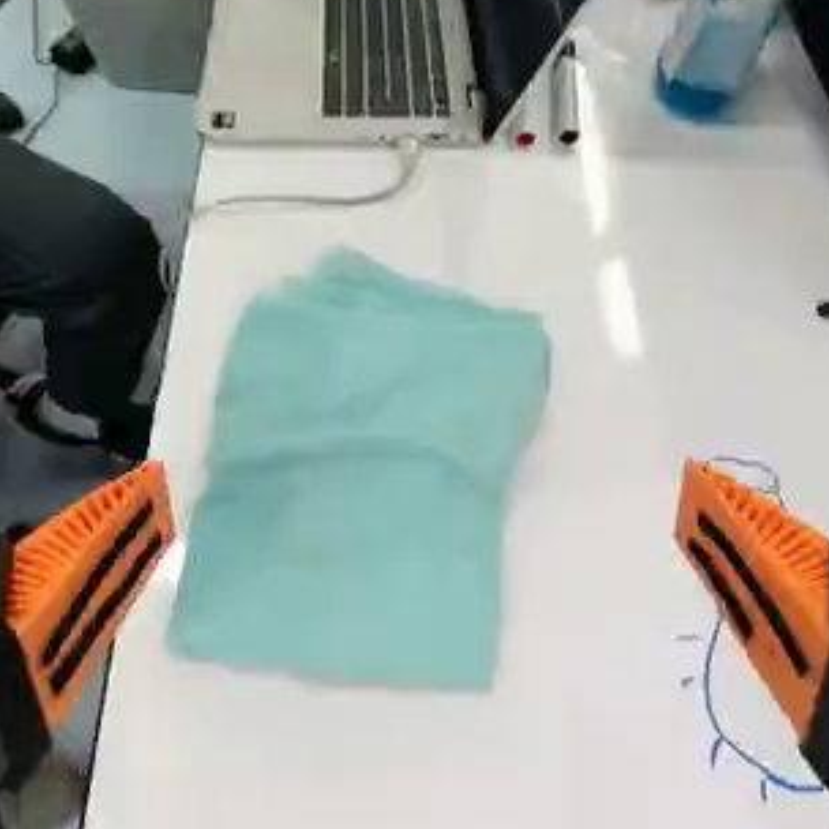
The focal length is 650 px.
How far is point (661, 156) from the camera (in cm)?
52.9
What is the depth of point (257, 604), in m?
0.326
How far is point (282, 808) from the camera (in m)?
0.296
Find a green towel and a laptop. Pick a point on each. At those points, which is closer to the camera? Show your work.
Green towel: pixel (377, 391), depth ≈ 38.3 cm
Laptop: pixel (372, 28), depth ≈ 57.1 cm
Compare the depths: 38.3 < 57.1
Closer: green towel
